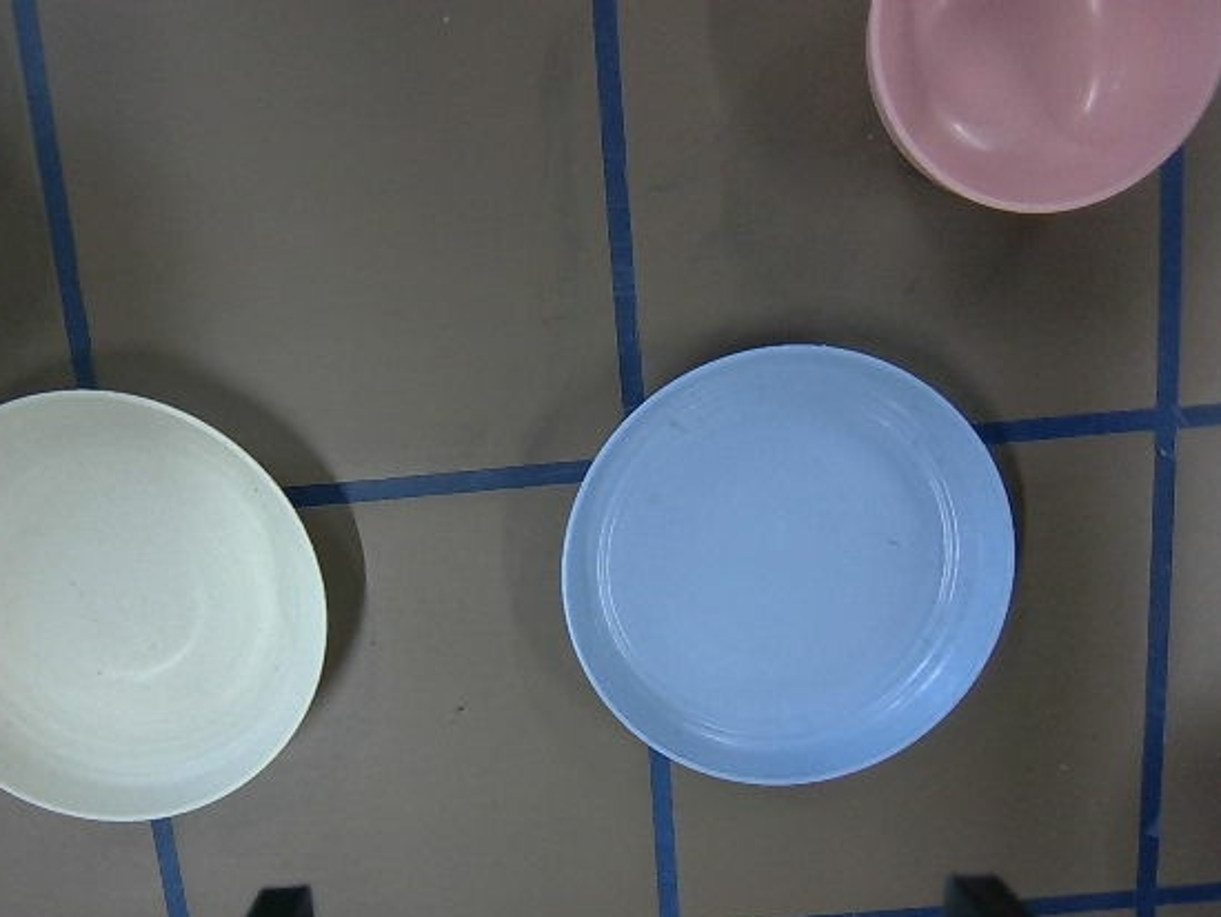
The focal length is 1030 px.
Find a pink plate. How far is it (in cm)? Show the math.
Location: (1033, 105)
Edges: (878, 106), (1204, 106)
Size in the image = 1204 − 878 = 326 px
Physical size ≈ 12.6 cm
Depth = focal length × physical size / size in the image = 1030 × 12.6 / 326 = 39.8 cm
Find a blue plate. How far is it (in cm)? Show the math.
Location: (791, 553)
Edges: (562, 565), (1013, 565)
Size in the image = 1013 − 562 = 451 px
Physical size ≈ 20.2 cm
Depth = focal length × physical size / size in the image = 1030 × 20.2 / 451 = 46.1 cm
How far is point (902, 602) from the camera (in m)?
0.483
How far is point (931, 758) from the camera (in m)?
0.502
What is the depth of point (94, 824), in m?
0.510
